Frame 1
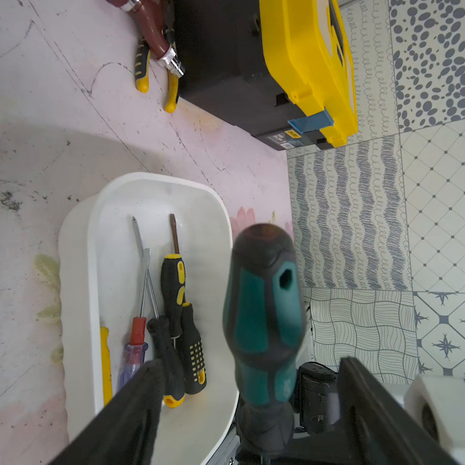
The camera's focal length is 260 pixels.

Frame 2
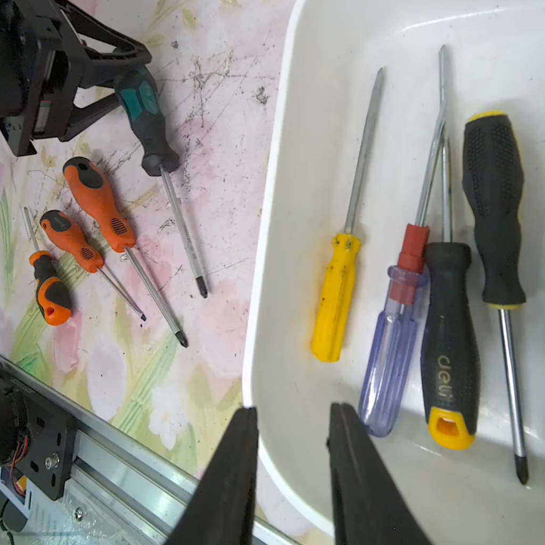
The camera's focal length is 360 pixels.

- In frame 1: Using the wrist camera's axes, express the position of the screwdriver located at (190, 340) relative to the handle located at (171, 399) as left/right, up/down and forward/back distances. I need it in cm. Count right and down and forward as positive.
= [1.2, -4.6, 2.7]
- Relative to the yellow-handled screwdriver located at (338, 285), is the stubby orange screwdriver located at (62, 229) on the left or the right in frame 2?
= left
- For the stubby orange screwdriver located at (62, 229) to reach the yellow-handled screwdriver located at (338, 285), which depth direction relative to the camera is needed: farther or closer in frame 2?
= closer
